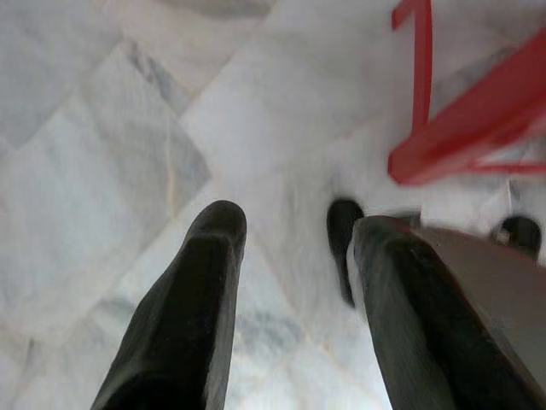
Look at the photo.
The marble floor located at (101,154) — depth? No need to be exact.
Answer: about 633 mm
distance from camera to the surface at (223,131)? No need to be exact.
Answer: about 637 mm
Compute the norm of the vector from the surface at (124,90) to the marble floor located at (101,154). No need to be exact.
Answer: about 129 mm
